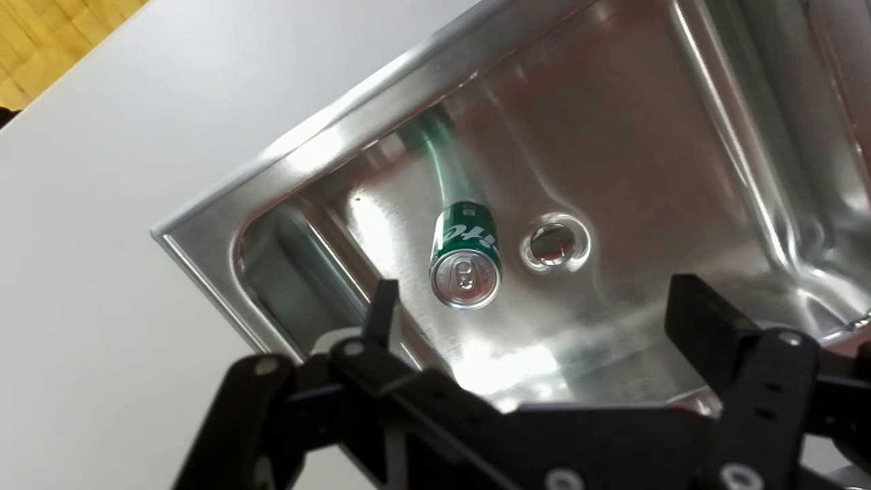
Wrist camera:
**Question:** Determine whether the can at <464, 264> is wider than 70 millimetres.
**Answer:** nope

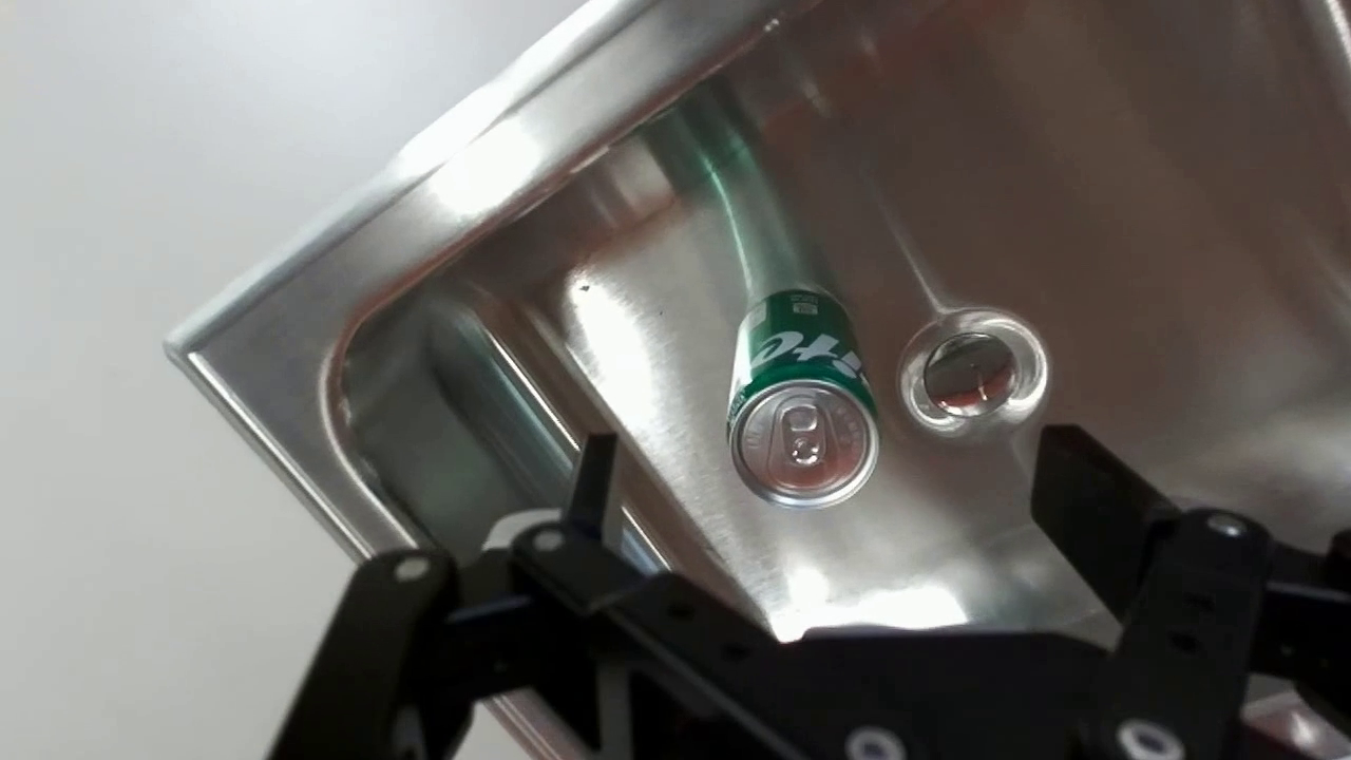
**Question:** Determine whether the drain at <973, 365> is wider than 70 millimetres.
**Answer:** nope

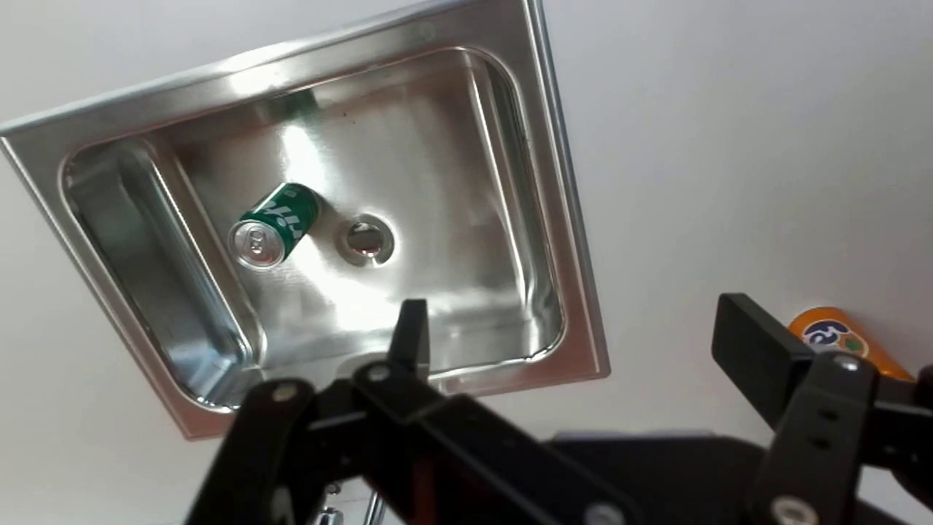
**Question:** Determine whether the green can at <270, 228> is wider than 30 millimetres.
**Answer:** yep

